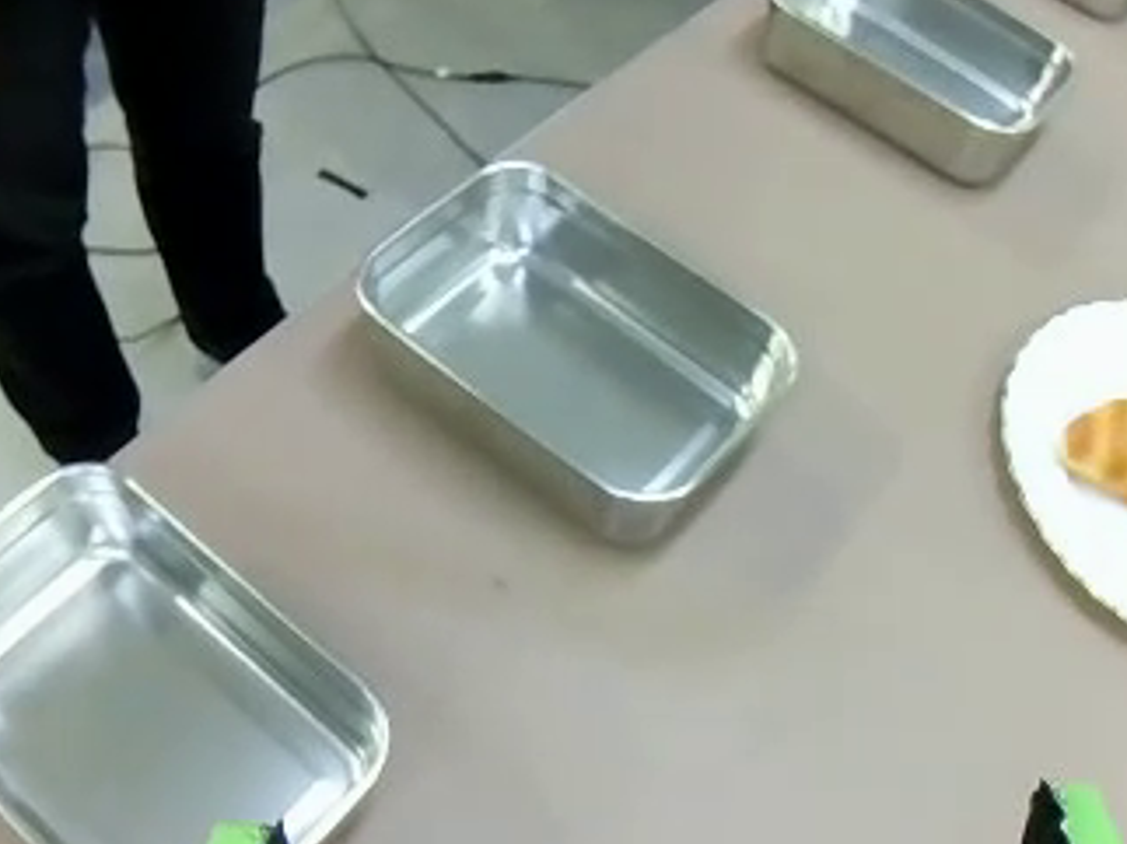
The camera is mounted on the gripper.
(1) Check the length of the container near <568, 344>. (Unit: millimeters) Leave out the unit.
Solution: 188
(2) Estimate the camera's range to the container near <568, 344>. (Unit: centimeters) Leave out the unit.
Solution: 62.0
